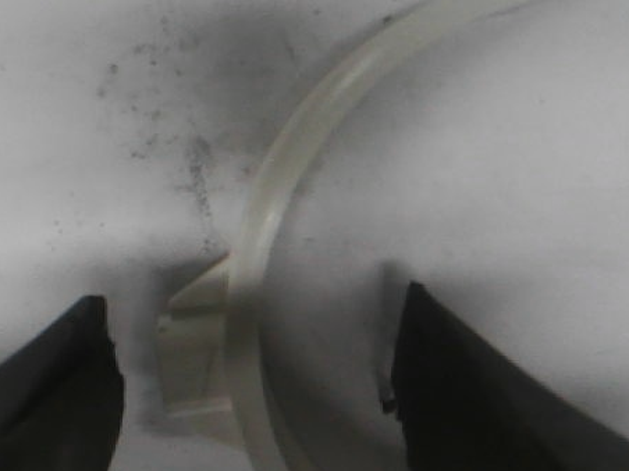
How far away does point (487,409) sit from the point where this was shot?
8.9 centimeters

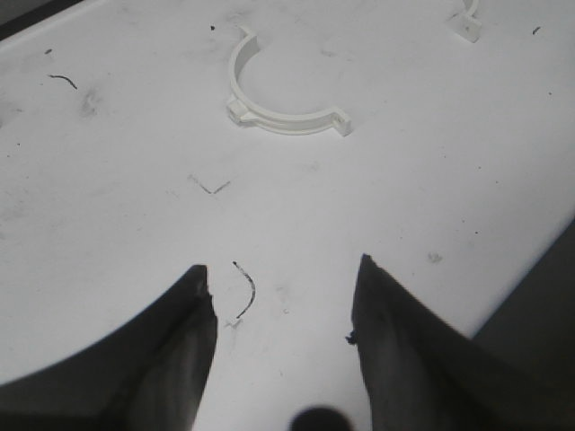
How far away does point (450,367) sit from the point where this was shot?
7.2 centimeters

